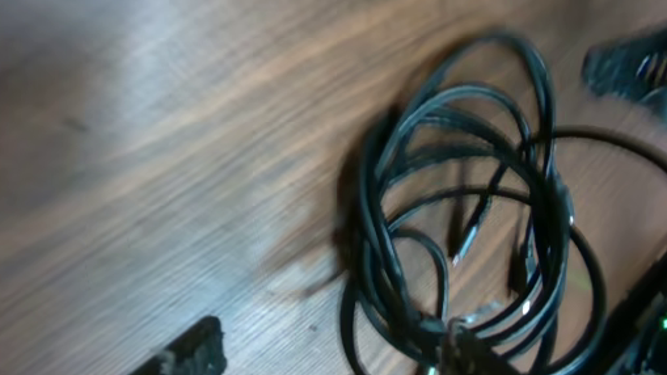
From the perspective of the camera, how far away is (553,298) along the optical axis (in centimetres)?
19.6

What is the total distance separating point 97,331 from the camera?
0.150 metres

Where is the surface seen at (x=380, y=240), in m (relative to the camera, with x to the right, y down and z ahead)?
(0.020, 0.023, 0.182)

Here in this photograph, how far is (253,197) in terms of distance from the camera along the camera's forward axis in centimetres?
16.8

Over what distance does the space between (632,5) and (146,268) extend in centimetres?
32.1

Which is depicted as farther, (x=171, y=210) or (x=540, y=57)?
(x=540, y=57)

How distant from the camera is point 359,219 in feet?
0.610

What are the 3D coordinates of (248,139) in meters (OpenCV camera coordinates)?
(-0.032, -0.018, 0.160)

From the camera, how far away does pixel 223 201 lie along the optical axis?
6.37 inches

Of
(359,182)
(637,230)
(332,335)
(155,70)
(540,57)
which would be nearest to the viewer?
(155,70)

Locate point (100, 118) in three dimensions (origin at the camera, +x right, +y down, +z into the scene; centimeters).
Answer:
(-7.3, -2.1, 13.3)

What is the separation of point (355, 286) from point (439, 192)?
2.66 inches

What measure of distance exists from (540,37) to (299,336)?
0.664ft

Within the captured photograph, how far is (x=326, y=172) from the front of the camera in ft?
0.600

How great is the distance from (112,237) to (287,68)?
0.086 metres

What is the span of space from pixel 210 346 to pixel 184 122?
0.275 ft

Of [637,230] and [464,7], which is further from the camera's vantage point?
[637,230]

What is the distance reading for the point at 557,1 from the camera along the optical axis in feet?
0.759

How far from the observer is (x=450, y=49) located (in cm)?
20.0

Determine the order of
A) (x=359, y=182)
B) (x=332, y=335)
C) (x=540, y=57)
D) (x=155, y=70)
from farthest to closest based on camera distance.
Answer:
(x=540, y=57), (x=332, y=335), (x=359, y=182), (x=155, y=70)

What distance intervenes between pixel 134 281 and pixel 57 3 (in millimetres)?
92

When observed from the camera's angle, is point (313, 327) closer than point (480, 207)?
Yes

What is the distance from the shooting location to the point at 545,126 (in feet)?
0.811
